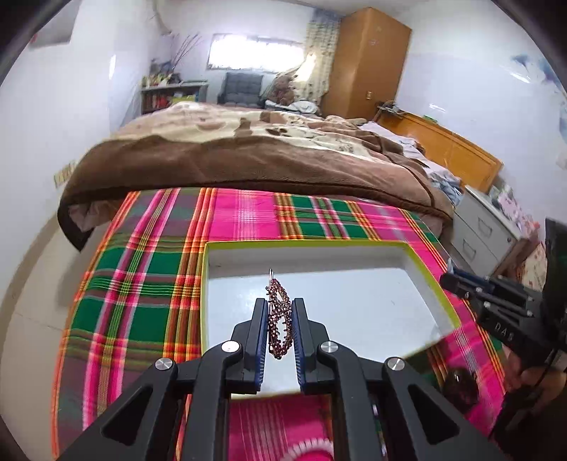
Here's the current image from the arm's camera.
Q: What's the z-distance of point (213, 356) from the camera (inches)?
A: 2.7 in
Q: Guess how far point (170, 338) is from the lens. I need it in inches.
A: 6.4 in
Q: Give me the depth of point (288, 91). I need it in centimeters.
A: 213.7 cm
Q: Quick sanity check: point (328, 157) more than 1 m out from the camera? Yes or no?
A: No
